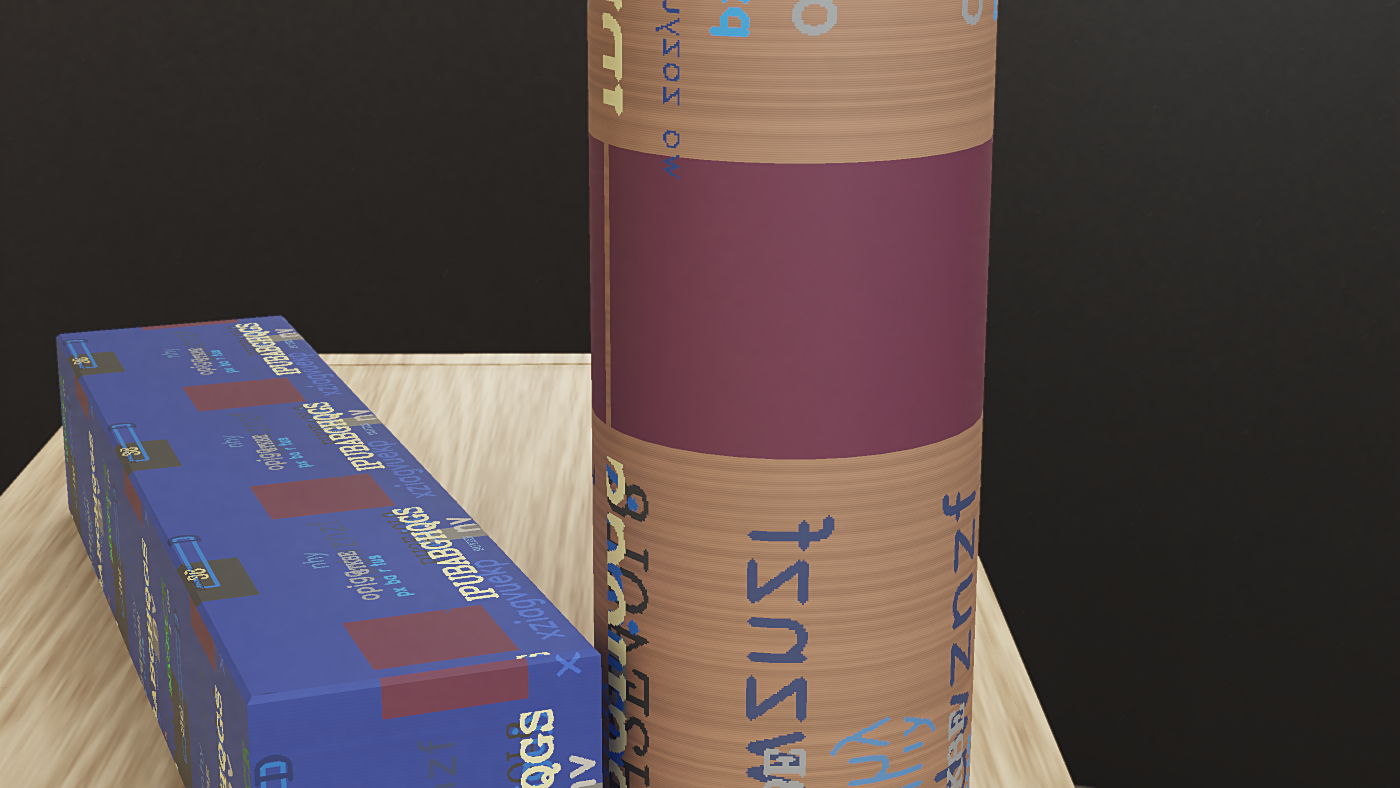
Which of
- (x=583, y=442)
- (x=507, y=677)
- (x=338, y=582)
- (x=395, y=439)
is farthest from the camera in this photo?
(x=583, y=442)

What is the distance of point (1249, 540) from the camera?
371.9cm

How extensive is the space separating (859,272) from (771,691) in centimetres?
5.6

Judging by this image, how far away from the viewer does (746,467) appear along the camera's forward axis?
29.1cm

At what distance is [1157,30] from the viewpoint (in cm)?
355.6

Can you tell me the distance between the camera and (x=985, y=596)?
1.411ft

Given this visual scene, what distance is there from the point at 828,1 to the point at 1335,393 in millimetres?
3486

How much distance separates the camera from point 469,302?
4.002m

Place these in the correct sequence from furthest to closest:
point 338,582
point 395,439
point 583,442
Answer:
point 583,442
point 395,439
point 338,582

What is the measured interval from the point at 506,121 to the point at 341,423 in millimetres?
3534

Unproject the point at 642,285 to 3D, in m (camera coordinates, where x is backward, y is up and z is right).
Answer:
(-0.292, 0.014, -0.007)

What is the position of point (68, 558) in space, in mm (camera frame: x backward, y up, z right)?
(-449, -32, -123)

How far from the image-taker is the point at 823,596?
0.968 ft

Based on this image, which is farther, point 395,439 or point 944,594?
point 395,439

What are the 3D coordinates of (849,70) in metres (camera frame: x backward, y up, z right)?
(-0.278, 0.039, 0.018)

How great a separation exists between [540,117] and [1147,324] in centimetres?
105.9

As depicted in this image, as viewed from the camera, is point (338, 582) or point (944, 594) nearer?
point (944, 594)

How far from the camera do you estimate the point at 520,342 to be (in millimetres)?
3994

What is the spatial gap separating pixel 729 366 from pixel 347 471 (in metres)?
0.109

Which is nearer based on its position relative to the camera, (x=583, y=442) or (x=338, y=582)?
(x=338, y=582)

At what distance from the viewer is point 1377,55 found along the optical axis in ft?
11.398

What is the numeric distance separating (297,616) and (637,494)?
5.1 centimetres

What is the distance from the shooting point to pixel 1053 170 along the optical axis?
365.7 centimetres
